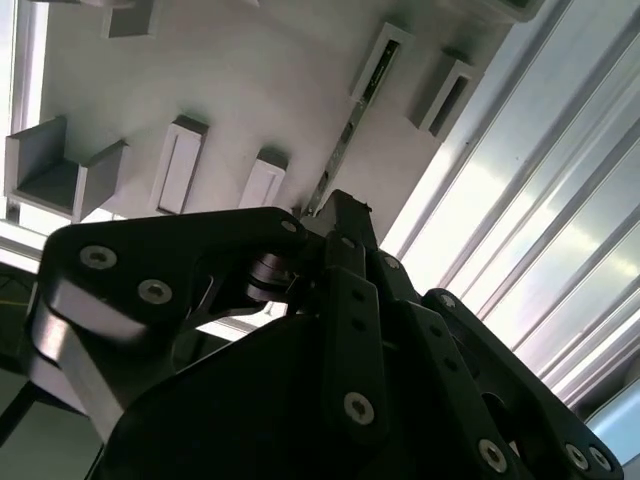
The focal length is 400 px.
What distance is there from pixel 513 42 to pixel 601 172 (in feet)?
0.32

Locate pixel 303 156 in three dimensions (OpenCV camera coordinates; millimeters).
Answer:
(-8, -45, 222)

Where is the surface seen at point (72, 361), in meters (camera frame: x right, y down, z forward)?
(-0.045, 0.023, 0.072)

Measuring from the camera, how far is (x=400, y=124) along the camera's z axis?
0.21 m

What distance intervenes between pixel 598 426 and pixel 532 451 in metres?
0.29

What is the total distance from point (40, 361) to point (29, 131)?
0.531ft

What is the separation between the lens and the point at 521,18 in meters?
0.15

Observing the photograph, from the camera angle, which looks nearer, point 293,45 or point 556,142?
point 293,45

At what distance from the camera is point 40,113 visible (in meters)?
0.21

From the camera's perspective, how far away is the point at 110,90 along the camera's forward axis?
20.6 cm

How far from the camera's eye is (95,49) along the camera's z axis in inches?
7.74

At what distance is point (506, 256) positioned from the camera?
26.1 cm

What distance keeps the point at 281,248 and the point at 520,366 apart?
72mm

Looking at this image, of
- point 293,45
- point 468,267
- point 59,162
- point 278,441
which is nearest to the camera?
point 278,441

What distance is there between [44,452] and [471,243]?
1710 mm

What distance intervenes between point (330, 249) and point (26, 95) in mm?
210

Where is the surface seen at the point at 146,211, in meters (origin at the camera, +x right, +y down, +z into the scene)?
(-0.105, -0.016, 0.241)

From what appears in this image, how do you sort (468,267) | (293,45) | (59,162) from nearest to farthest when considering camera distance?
(293,45) → (59,162) → (468,267)

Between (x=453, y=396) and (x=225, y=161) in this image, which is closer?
(x=453, y=396)

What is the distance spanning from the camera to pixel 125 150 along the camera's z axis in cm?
22.2

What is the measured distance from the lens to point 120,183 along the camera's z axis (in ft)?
0.76

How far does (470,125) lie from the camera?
22.0 centimetres
